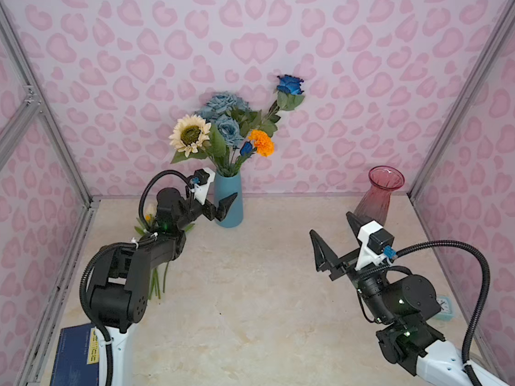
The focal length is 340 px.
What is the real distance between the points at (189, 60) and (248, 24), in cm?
17.4
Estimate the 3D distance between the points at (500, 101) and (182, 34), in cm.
83.0
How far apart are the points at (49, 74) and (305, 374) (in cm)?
102.2
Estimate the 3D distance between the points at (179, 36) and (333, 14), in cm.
38.2
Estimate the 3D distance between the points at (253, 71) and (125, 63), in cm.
33.8
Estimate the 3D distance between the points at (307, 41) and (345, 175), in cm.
49.8
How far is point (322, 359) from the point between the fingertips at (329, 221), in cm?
40.1
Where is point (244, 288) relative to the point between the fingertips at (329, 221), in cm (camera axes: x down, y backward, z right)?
19.1, -32.1, -15.6
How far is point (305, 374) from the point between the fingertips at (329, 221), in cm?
41.1
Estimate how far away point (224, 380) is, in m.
0.835
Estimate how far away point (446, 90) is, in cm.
97.1
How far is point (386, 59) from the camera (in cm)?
90.8
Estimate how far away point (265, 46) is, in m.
0.883
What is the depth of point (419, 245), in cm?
52.9
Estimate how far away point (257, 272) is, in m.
1.038
